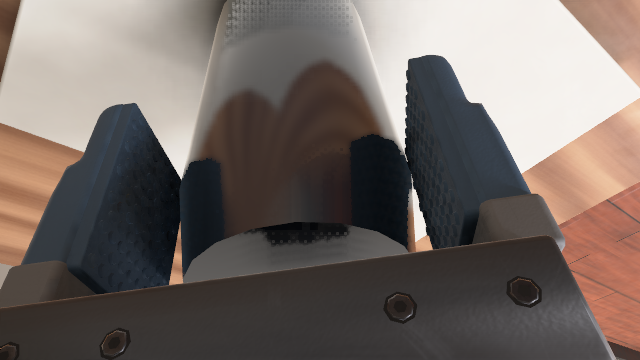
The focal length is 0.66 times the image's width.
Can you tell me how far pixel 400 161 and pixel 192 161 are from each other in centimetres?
6.0

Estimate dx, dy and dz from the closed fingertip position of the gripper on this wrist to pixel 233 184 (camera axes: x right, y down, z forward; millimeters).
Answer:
(-10, 16, -23)

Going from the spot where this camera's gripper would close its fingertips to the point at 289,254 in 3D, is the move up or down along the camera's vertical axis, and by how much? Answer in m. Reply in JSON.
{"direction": "down", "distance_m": 0.034}

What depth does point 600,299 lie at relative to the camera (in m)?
2.631

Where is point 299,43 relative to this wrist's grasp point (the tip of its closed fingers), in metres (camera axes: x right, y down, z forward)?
(0.005, -0.030, 0.010)

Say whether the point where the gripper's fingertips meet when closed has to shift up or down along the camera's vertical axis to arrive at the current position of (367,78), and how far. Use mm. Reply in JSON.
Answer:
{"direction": "up", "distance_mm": 19}

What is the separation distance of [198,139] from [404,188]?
6.3 cm

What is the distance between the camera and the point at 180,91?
8.83 inches

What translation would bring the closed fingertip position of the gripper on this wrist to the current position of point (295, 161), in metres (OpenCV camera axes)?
(0.005, 0.010, -0.024)

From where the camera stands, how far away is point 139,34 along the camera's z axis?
198mm

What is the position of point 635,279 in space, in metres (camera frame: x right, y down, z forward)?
(1.810, 0.571, 2.445)

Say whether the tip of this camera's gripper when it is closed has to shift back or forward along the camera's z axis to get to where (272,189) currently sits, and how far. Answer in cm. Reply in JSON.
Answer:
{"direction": "back", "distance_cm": 2.8}

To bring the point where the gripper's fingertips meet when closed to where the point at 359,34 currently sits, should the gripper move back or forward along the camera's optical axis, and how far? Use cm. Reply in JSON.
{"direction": "forward", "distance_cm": 3.8}

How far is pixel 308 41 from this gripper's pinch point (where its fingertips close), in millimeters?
34

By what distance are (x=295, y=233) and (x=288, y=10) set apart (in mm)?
92

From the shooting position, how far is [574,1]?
0.236 m

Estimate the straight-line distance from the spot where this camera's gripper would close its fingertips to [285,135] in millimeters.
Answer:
20

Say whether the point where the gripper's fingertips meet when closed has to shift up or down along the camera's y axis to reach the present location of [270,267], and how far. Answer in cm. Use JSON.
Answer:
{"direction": "down", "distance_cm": 3.8}

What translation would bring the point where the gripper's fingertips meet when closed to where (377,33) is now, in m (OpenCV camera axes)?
(0.039, -0.056, 0.078)

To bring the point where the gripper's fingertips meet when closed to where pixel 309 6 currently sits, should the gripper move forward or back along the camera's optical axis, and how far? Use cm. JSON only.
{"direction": "forward", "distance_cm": 2.9}
